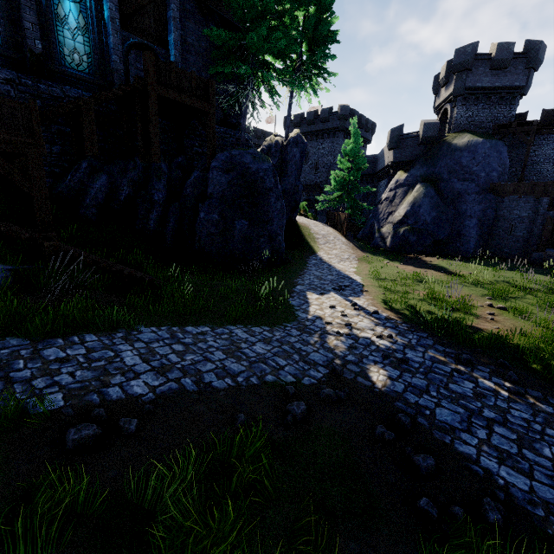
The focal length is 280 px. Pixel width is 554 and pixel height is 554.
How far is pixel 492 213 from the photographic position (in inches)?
872

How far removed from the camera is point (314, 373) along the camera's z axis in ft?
19.9

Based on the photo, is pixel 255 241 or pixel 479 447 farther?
pixel 255 241

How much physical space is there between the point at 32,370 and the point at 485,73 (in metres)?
35.1

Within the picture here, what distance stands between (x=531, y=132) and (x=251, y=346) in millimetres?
30177

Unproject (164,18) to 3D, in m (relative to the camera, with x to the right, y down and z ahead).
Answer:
(-5.68, -13.10, 14.04)

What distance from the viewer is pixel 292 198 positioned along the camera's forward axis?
2177 cm

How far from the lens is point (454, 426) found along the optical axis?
481cm

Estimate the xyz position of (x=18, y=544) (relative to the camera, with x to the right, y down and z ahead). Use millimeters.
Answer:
(-2044, 2120, 2191)

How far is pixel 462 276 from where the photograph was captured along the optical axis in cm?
1498

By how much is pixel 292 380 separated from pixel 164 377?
240 centimetres

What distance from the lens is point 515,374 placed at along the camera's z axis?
6469 millimetres

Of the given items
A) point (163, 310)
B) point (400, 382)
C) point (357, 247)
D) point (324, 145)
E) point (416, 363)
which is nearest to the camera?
point (400, 382)

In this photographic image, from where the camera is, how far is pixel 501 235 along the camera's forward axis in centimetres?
2234

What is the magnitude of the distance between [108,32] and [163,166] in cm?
575

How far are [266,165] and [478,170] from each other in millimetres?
19291

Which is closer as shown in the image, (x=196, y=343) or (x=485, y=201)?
(x=196, y=343)

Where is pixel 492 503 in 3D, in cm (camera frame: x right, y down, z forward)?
(270, 283, 346)

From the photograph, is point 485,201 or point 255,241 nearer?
point 255,241

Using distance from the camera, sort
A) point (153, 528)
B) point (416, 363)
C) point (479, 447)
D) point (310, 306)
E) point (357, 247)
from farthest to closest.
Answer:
1. point (357, 247)
2. point (310, 306)
3. point (416, 363)
4. point (479, 447)
5. point (153, 528)

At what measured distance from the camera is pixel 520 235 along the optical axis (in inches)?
851

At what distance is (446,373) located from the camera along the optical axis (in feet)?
20.9

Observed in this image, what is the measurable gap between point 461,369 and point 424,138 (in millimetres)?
26181
